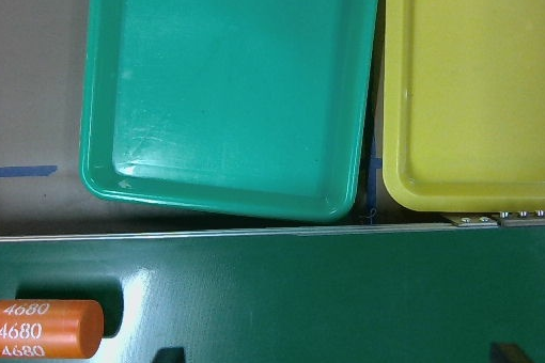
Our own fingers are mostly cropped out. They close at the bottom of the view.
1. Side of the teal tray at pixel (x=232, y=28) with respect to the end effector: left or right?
left
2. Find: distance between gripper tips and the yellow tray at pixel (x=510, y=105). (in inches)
around 14.4 inches
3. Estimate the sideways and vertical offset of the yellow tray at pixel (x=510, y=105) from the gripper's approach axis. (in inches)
right by 7.1 inches, up by 3.6 inches
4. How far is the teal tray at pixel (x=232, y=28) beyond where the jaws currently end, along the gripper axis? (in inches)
around 12.5 inches
